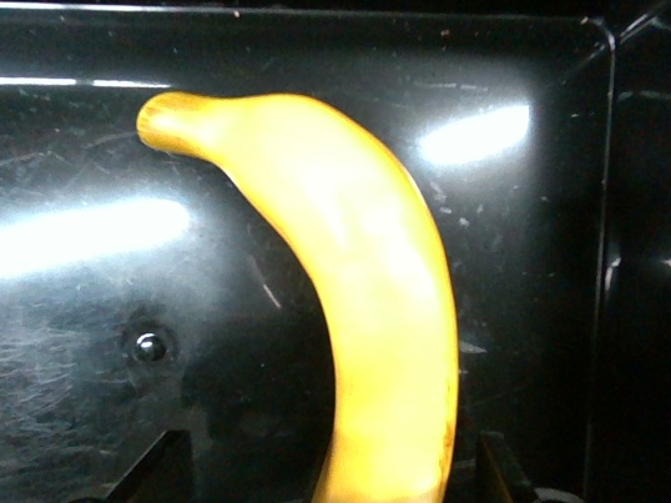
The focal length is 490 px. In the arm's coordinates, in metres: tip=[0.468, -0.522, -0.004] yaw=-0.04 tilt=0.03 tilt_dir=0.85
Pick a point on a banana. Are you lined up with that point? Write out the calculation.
Banana: at (379, 311)
Going straight down, the gripper lands at: (334, 460)
Offset right in the image ≈ 0.015 m
Offset up in the image ≈ 0.057 m
Image right, in the arm's axes = (cos(yaw), sin(yaw)) = (cos(-0.04), sin(-0.04)) = (0.999, -0.040)
Image up, in the arm's axes = (-sin(yaw), cos(yaw)) = (0.040, 0.999)
Move = offset right * image right + offset up * image up = 0.015 * (0.999, -0.040) + 0.057 * (0.040, 0.999) = (0.017, 0.056) m
Goal = tip + move = (0.468, -0.522) + (0.017, 0.056) = (0.485, -0.466) m
Length of the move = sqrt(0.017^2 + 0.056^2) = 0.059 m
Lined up (within 0.02 m)? 0.059 >= 0.02, so no
